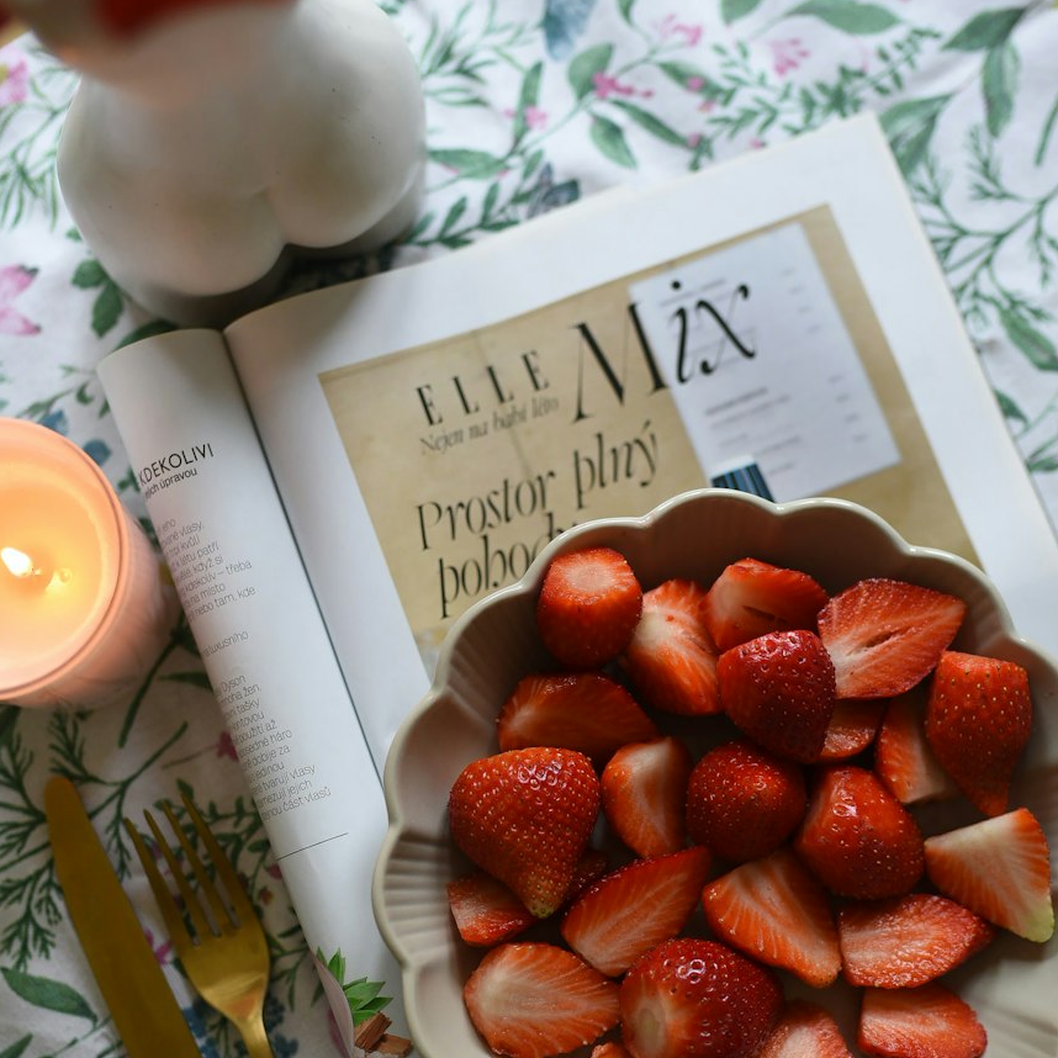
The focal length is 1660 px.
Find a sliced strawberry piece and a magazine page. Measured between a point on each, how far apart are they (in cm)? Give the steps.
Sliced strawberry piece: at (527, 819), depth ≈ 41.4 cm
Magazine page: at (315, 798), depth ≈ 44.7 cm
Gap in the image plane ≈ 5.7 cm
Depth gap = 44.7 − 41.4 = 3.3 cm
Straight-line distance = √(gap in the image plane² + depth gap²) = √(5.7² + 3.3²) = 6.6 cm
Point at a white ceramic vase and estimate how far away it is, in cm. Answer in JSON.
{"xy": [239, 146], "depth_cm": 38.3}
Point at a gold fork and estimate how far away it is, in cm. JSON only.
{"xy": [241, 1003], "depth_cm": 45.5}
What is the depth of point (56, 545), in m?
0.446
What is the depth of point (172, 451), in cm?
45.1
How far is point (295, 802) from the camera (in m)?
0.447
